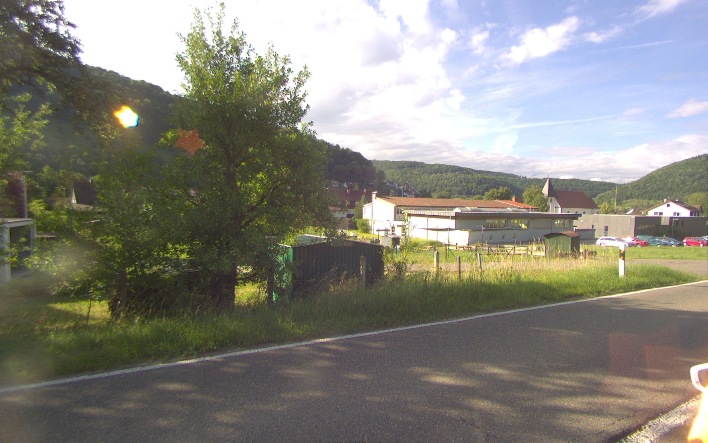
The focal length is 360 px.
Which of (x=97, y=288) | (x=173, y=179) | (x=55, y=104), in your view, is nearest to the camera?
(x=173, y=179)

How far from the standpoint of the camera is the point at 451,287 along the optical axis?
679cm

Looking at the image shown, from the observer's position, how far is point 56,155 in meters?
5.28

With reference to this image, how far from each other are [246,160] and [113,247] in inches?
112

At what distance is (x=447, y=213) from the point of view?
5919 centimetres

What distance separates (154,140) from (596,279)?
1014 cm

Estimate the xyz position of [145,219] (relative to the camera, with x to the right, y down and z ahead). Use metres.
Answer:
(-3.34, -0.07, 5.72)

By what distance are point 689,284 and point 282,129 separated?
10924 millimetres

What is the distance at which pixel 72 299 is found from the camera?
11.2m

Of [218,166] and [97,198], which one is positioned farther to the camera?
[218,166]

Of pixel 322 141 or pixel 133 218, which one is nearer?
pixel 133 218

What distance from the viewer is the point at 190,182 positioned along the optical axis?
589 centimetres

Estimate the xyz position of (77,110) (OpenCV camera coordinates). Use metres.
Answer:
(-5.65, -2.20, 7.34)

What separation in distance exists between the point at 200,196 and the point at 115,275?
1837 mm

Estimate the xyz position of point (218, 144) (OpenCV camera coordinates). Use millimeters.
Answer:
(-2489, -1375, 6551)

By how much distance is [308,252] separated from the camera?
8.65m

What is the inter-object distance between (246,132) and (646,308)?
7646mm

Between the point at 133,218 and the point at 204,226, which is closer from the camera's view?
the point at 133,218

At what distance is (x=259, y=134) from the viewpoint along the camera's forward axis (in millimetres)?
6082

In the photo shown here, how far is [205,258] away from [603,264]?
11176mm

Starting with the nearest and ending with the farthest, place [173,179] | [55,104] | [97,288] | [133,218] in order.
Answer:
[133,218] < [173,179] < [97,288] < [55,104]

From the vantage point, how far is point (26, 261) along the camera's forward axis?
554 cm

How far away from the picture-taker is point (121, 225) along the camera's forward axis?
5.89 meters
